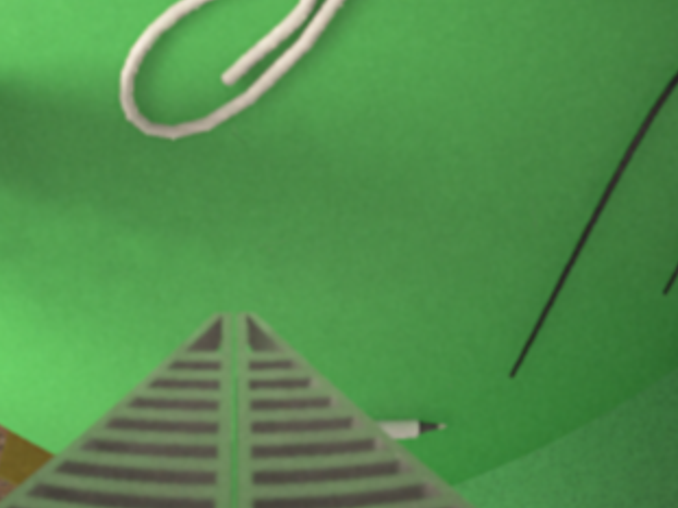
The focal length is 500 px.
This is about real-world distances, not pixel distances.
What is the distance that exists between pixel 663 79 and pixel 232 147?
0.852 feet

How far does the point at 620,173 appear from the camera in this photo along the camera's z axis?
0.290 metres

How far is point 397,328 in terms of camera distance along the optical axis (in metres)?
0.354

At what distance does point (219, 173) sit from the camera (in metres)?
0.242

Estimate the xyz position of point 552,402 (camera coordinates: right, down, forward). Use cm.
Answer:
(23.6, 16.6, 51.0)

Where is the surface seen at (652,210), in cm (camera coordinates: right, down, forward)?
(23.7, -1.9, 33.1)

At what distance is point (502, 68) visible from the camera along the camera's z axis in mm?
231

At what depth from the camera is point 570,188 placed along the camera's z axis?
0.296 metres

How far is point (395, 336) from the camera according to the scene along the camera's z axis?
1.185 ft

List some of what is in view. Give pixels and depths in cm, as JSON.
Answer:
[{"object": "marker", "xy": [408, 428], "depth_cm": 44.5}]

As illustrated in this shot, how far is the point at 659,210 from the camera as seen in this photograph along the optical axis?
0.333 m

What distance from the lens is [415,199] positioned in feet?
0.906
